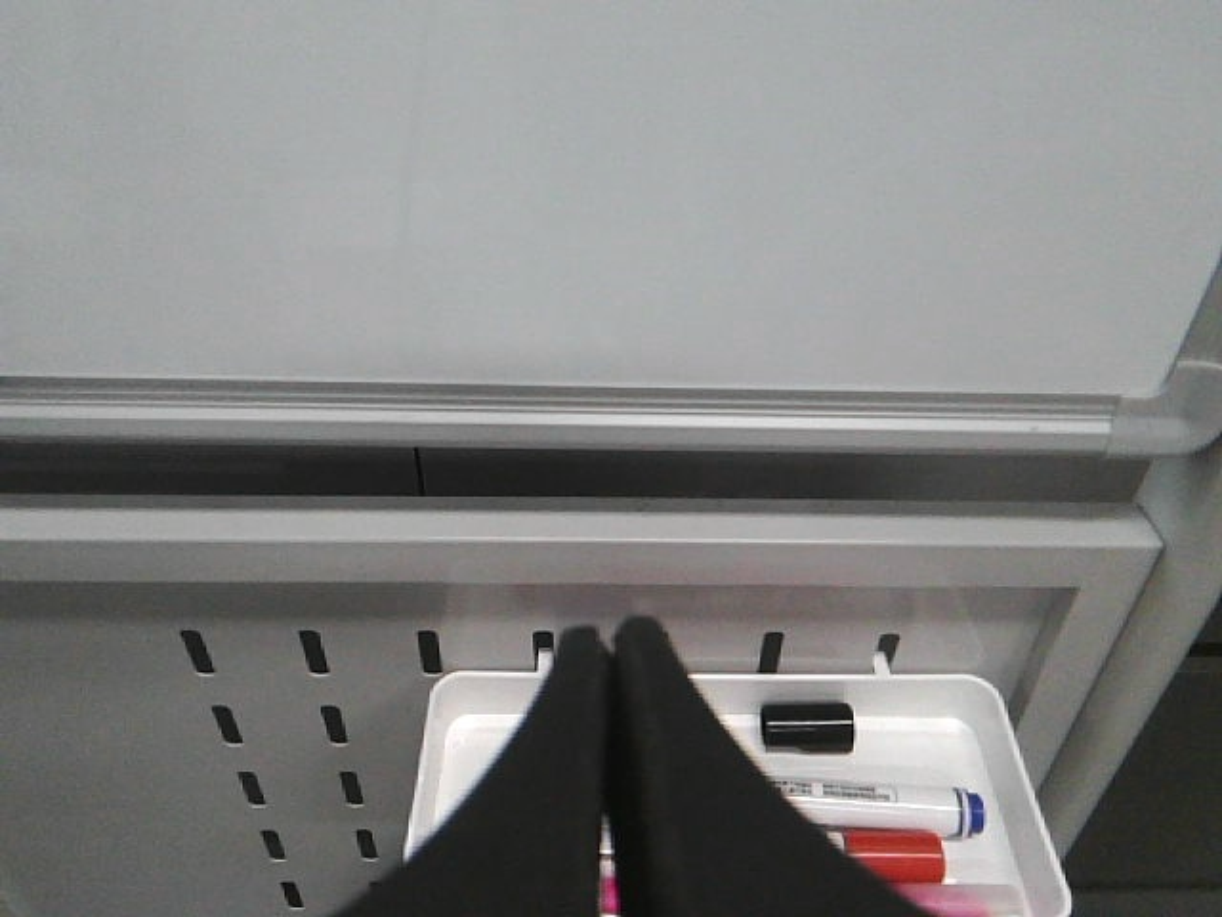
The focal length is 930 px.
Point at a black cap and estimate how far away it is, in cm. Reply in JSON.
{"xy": [808, 725], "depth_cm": 33.9}
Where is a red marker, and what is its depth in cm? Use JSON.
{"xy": [888, 853], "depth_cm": 30.8}
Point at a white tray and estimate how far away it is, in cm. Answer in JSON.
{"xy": [955, 703], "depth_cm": 34.3}
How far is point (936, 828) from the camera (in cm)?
31.6
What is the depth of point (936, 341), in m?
0.275
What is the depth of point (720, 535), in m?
0.305
